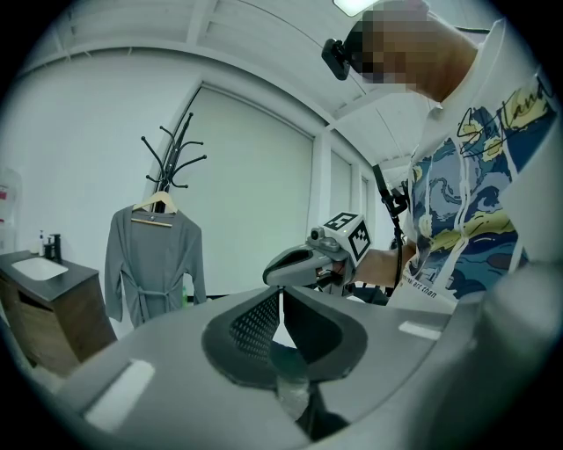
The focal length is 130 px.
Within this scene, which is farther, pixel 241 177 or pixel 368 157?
pixel 368 157

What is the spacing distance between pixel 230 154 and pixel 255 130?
38.6 centimetres

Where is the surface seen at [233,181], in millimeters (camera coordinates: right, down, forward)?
(-412, -358, 1071)

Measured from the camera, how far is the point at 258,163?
3.870 feet

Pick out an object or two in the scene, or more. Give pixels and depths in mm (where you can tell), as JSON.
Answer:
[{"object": "robe", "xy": [151, 268]}, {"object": "coat rack", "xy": [173, 158], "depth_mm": 635}]

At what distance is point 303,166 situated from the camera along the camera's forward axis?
1.440 m

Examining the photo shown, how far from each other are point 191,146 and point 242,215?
2.431 ft

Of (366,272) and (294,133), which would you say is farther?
(294,133)

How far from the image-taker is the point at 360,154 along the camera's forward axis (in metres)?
1.842

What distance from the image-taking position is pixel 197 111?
0.872 m

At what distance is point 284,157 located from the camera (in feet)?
4.341

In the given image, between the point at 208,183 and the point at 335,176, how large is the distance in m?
1.549

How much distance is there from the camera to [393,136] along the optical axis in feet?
4.481

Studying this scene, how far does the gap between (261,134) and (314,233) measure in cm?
134.2

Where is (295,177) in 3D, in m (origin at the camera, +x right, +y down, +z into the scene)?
(0.144, -0.499, 1.384)

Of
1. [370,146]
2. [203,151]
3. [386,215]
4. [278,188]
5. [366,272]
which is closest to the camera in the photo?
[366,272]

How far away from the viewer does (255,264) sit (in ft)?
3.790

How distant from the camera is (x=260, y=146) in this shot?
46.93 inches
